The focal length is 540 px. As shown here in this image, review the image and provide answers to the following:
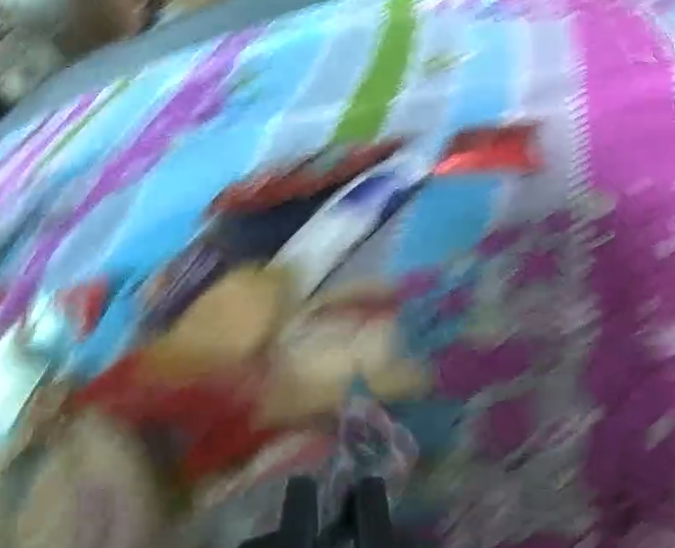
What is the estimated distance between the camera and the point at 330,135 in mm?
377

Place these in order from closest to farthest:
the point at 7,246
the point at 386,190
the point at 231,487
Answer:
the point at 231,487 < the point at 386,190 < the point at 7,246

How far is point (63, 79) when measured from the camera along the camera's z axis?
1128 millimetres

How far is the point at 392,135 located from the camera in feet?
1.134

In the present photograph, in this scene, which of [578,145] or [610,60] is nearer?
[578,145]

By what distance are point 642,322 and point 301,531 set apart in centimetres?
15.1

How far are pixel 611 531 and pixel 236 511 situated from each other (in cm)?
12.0

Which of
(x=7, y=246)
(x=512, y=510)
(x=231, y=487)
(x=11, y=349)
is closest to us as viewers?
(x=512, y=510)

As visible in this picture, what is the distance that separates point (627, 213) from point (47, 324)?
33.4 centimetres

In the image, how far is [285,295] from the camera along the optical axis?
9.16 inches

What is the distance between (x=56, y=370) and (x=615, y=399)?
0.284m

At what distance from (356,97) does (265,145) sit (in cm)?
8.1

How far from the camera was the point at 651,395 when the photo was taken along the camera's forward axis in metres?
0.153

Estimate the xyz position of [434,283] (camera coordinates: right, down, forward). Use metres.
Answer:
(0.042, 0.003, 0.229)

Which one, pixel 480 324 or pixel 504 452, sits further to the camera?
pixel 480 324

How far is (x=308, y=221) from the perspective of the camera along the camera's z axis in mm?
270

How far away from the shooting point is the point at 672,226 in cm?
20.4

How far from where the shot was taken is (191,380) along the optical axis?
193 mm

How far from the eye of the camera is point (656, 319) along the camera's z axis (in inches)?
6.85

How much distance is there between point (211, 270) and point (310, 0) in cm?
62.8

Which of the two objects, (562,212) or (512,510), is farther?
(562,212)

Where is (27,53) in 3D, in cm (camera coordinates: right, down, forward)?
(-125.6, -97.8, 182.0)

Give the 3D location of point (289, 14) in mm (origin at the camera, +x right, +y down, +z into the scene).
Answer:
(-65, -370, 690)
